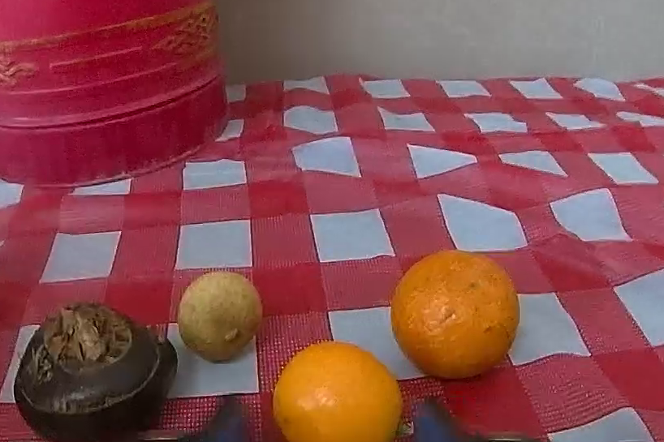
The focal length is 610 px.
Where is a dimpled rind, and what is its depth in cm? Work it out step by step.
Location: (455, 313)
Opposite edges: (390, 314), (519, 314)
Size in the image = 519 - 390 = 129 px
Physical size ~ 3.8 cm
Distance from the camera = focal length * physical size / size in the image = 610 * 3.8 / 129 = 18.0 cm
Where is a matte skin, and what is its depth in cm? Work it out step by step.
Location: (219, 316)
Opposite edges: (219, 271), (219, 362)
Size in the image = 362 - 271 = 91 px
Physical size ~ 2.8 cm
Distance from the camera = focal length * physical size / size in the image = 610 * 2.8 / 91 = 18.8 cm
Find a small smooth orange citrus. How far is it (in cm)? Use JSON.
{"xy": [339, 402], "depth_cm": 14.3}
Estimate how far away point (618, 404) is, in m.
0.17
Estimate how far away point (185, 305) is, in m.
0.18
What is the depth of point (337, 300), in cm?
21.4
